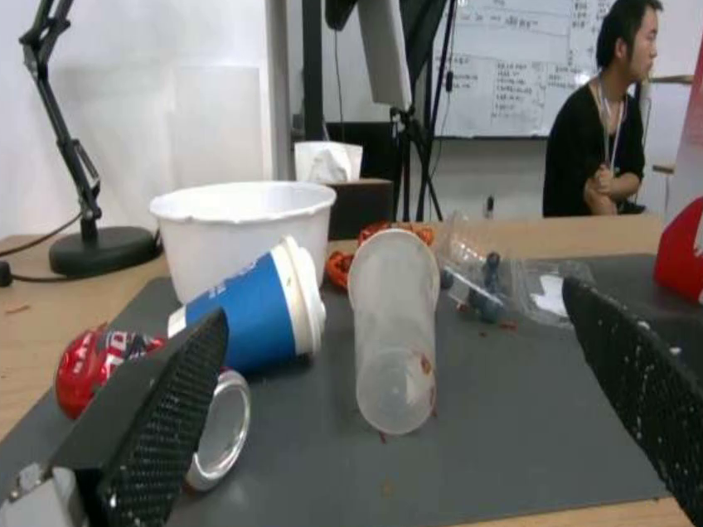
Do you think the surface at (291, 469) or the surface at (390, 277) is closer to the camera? The surface at (291, 469)
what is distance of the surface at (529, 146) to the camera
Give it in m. 2.928 m
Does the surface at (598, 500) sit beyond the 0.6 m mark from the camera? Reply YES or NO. NO
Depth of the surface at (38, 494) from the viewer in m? 0.062 m
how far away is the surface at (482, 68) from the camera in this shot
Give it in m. 2.539 m
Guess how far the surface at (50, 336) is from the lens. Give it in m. 0.435 m
